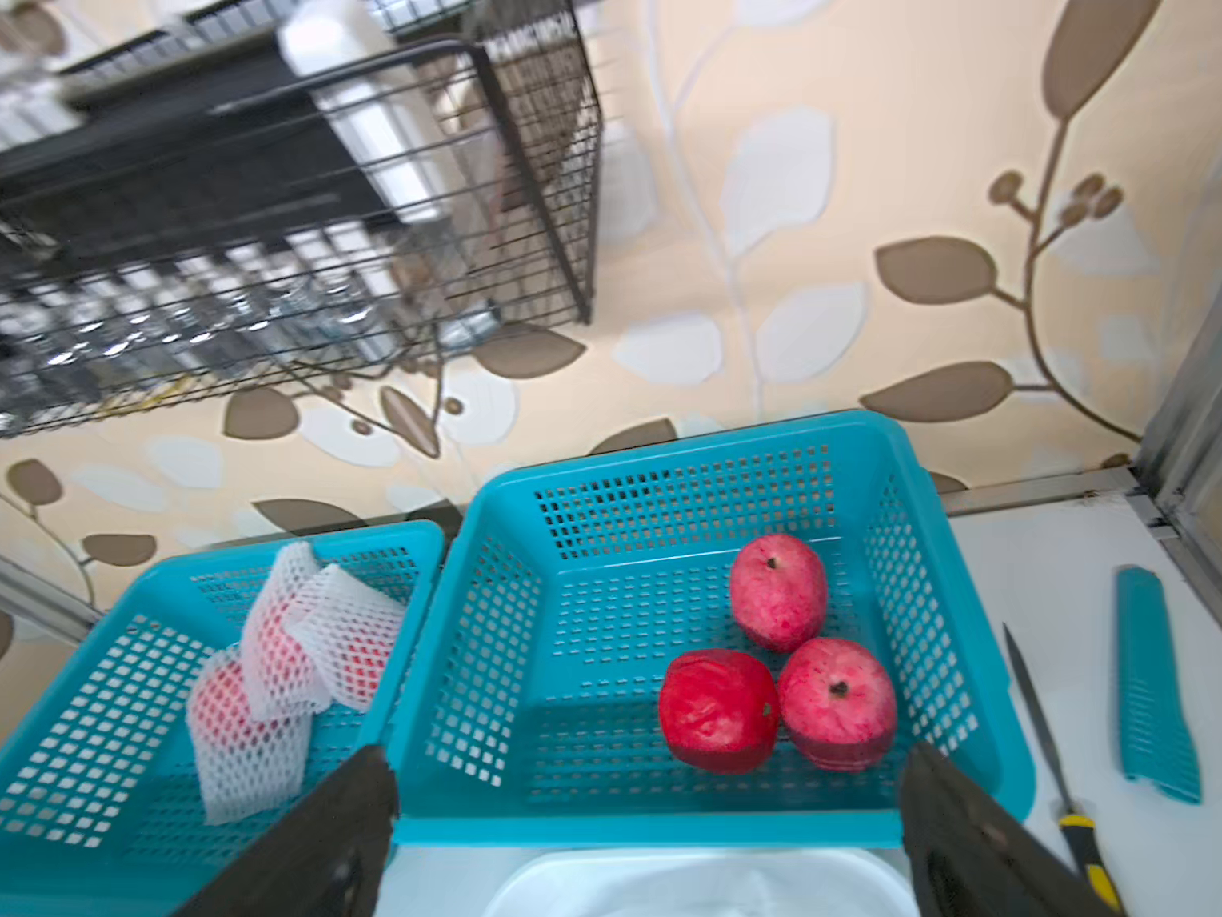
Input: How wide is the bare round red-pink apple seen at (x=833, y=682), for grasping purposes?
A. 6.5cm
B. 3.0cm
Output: A. 6.5cm
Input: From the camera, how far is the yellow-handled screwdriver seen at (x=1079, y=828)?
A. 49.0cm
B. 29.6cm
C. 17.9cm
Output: B. 29.6cm
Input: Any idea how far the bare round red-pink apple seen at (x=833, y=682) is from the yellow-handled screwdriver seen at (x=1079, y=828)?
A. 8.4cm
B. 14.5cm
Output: B. 14.5cm
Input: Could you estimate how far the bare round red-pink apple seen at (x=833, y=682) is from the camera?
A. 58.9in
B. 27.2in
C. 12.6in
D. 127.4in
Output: C. 12.6in
